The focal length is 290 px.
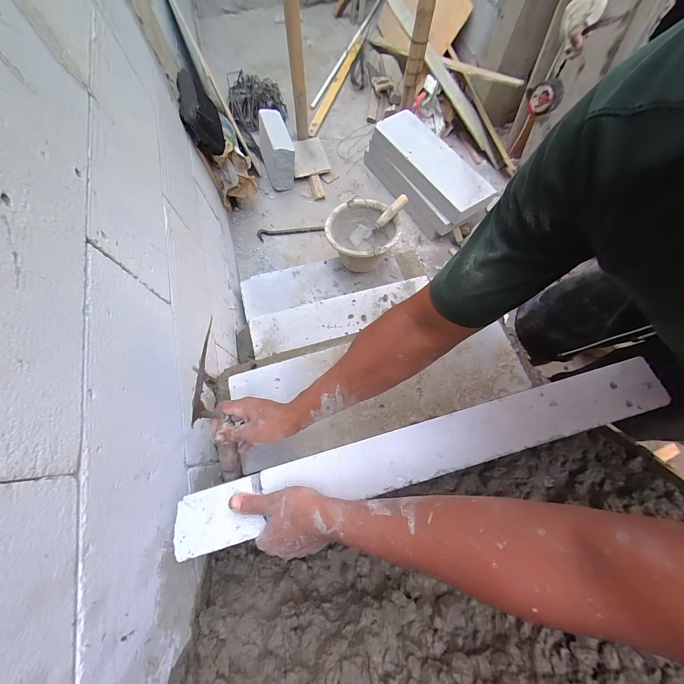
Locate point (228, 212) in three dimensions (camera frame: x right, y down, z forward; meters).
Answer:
(-0.565, -0.644, 1.446)

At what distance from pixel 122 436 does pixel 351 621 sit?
39.1 centimetres

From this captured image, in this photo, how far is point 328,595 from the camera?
1.442 ft

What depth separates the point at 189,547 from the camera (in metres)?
0.382

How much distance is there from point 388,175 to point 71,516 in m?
1.562

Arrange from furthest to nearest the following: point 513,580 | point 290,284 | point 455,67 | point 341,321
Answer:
1. point 455,67
2. point 290,284
3. point 341,321
4. point 513,580

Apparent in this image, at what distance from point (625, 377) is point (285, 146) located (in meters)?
1.557

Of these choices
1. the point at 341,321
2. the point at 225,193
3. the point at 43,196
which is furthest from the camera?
the point at 225,193

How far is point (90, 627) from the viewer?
0.266 meters

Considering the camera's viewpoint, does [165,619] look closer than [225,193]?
Yes

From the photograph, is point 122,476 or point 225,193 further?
point 225,193

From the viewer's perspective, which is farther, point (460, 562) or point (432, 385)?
point (432, 385)

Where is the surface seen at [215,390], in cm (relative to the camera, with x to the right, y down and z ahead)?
(-29.7, 11.4, 67.9)

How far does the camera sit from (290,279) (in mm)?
1138

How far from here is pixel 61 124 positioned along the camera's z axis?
40.7 centimetres

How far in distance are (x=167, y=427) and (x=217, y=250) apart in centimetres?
79.9

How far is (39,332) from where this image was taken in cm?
29.1

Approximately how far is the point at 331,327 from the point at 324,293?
237mm

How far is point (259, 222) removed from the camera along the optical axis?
1481 mm

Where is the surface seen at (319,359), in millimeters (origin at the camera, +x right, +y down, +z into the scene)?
(-49, 39, 625)

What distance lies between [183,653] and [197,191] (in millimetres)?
1198

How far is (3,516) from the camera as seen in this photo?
22.4cm

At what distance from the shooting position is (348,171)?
1545 millimetres
